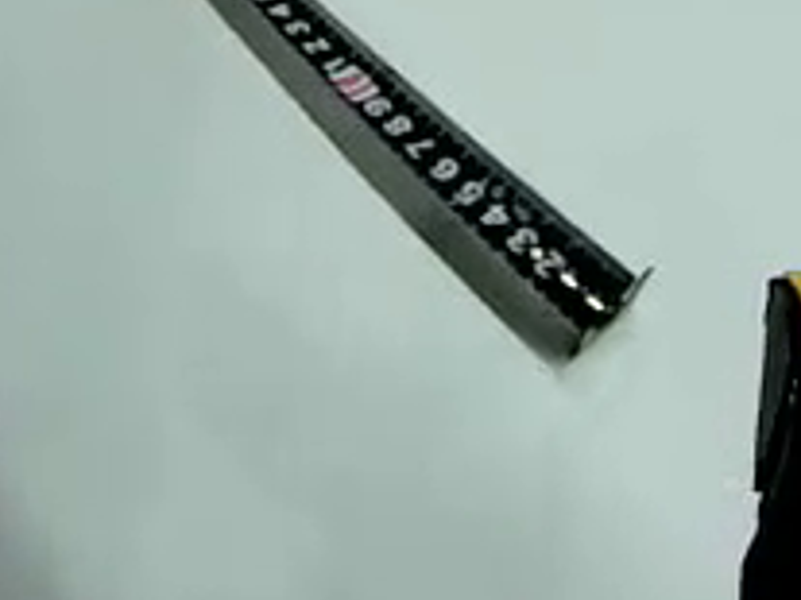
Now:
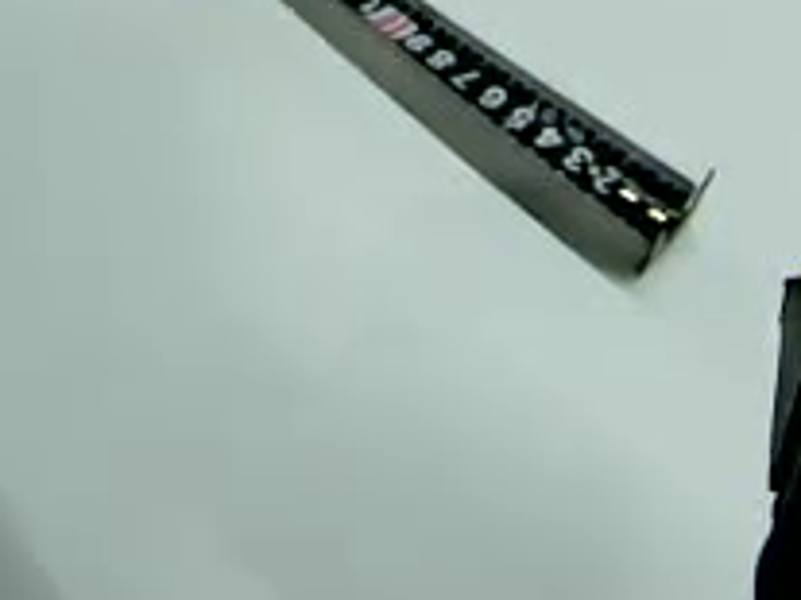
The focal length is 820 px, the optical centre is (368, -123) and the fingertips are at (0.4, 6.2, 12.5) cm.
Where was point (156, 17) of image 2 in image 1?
[130, 56]
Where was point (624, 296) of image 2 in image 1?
[557, 381]
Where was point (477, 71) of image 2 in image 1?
[432, 141]
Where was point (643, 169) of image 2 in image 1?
[586, 255]
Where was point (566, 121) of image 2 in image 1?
[515, 200]
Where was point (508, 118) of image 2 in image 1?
[457, 192]
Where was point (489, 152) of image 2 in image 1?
[436, 226]
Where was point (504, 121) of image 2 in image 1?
[453, 196]
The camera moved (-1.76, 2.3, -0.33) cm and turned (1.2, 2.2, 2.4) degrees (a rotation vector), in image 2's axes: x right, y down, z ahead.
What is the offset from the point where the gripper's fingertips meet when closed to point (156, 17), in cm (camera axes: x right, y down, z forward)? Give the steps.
In image 1: (130, 56)
Lens distortion: too large to triangulate
Estimated depth ≈ 25.4 cm
Right of the camera ≈ -6.8 cm
Down from the camera ≈ 4.5 cm
Offset = (right, down, depth) - fingertips = (-6.8, 4.5, 25.4) - (0.4, 6.2, 12.5) = (-7.2, -1.7, 12.9) cm
Would closing now pinch that exact spot? no
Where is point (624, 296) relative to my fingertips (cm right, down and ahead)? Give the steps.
In image 1: (557, 381)
Lens distortion: too large to triangulate
Estimated depth ≈ 17.3 cm
Right of the camera ≈ 6.2 cm
Down from the camera ≈ 10.1 cm
Offset = (right, down, depth) - fingertips = (6.2, 10.1, 17.3) - (0.4, 6.2, 12.5) = (5.8, 3.9, 4.8) cm
Would closing now pinch that exact spot? no
